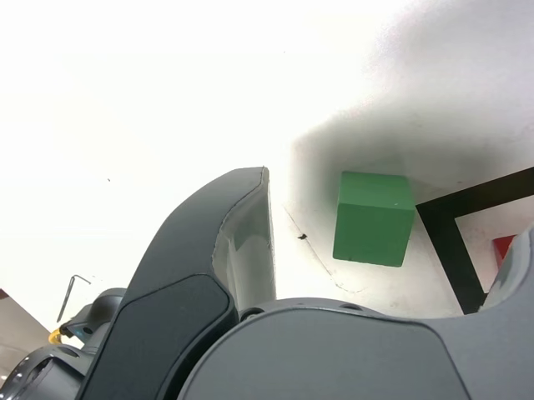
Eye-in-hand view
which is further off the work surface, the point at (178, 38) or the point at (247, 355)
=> point at (247, 355)
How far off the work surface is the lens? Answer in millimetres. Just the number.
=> 194
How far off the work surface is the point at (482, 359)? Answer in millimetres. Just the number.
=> 157
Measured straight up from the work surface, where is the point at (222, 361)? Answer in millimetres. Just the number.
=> 164
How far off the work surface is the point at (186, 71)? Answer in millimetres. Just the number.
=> 0
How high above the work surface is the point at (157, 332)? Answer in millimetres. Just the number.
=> 159
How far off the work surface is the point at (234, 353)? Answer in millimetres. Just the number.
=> 162
